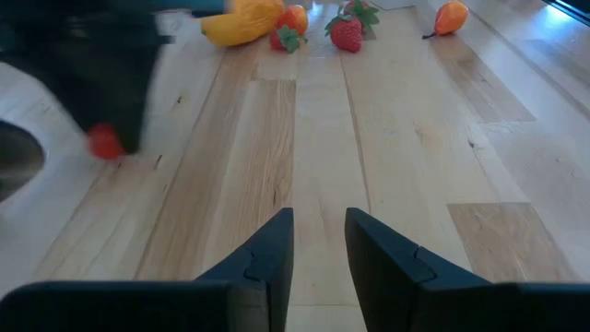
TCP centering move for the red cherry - 0.13m left and 0.00m up.
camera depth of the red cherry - 0.19m.
